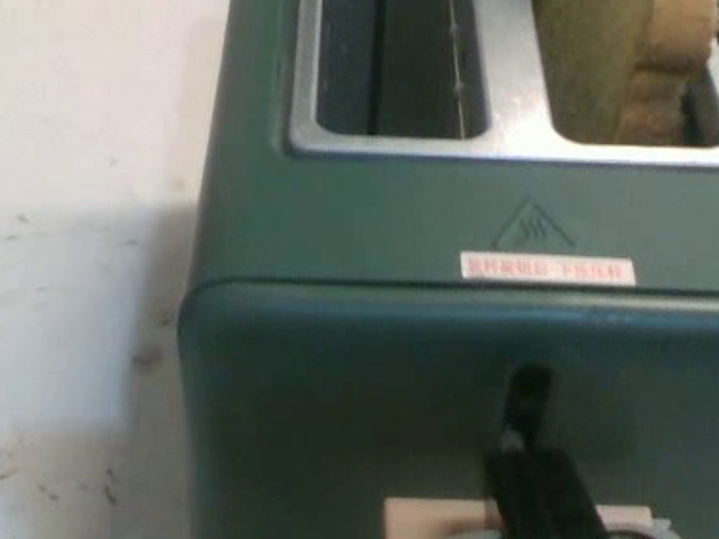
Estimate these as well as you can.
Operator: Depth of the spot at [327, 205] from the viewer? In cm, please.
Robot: 21.1
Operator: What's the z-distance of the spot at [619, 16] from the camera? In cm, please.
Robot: 26.2
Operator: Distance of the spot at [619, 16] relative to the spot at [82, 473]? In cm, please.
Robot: 21.1
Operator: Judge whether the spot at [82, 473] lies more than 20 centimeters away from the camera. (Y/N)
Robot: Y.
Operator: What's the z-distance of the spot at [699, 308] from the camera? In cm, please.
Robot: 20.0
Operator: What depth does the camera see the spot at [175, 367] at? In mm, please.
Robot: 391
